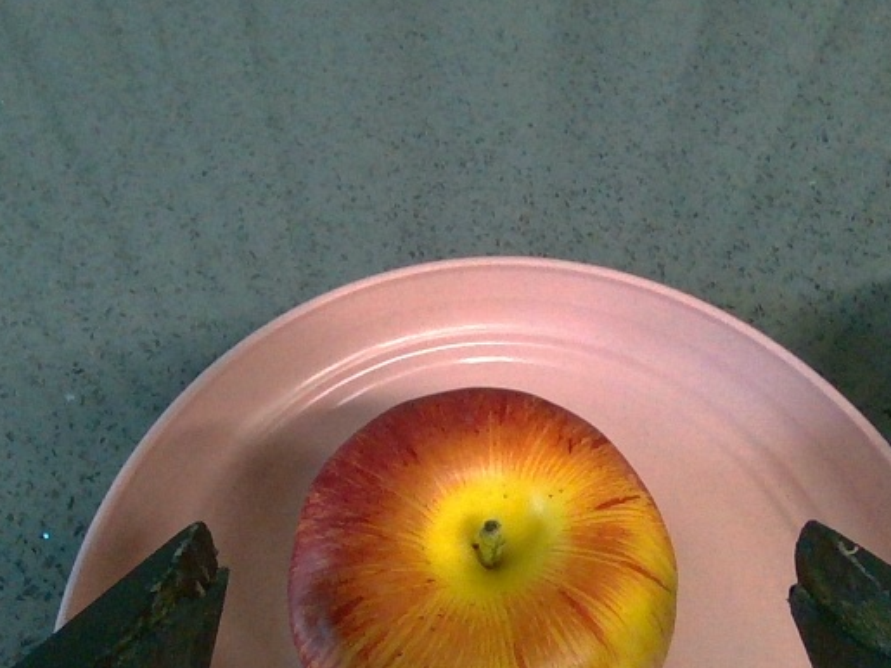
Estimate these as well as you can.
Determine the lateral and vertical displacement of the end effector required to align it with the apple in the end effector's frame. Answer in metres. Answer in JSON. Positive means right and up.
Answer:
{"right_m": -0.001, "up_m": -0.010}
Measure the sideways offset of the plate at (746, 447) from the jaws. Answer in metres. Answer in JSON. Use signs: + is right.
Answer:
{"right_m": 0.074}
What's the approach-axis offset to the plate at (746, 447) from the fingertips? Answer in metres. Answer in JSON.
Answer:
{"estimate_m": 0.071}
